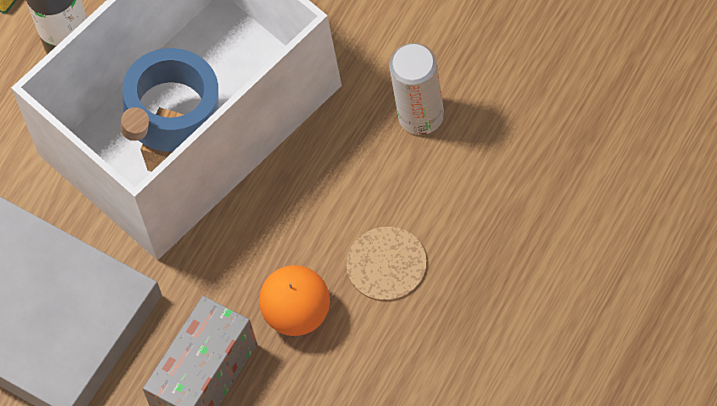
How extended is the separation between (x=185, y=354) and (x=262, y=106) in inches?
11.68

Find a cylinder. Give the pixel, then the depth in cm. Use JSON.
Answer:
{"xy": [134, 123], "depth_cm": 355.8}

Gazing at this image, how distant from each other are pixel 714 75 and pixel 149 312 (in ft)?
2.305

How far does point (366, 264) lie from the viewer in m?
3.613

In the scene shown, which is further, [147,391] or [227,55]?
[227,55]

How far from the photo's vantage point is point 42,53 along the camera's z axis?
12.373 feet

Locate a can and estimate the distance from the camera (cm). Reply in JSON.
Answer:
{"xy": [417, 88], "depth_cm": 357.1}

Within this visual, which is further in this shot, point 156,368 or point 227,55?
point 227,55

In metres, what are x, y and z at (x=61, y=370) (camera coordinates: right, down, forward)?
(-0.329, 0.185, 3.552)

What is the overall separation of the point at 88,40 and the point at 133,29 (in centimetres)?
8.1

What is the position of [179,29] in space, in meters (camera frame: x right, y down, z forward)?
(-0.210, -0.204, 3.761)

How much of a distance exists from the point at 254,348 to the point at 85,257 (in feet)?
0.712

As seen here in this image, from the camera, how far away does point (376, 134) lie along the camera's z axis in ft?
12.094

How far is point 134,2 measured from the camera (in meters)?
3.636

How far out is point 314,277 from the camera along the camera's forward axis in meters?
3.549

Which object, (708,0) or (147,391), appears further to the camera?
(708,0)

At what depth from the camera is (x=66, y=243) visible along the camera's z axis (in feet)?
11.871

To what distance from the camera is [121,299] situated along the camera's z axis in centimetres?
358.2

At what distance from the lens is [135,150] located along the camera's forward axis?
3.702 m
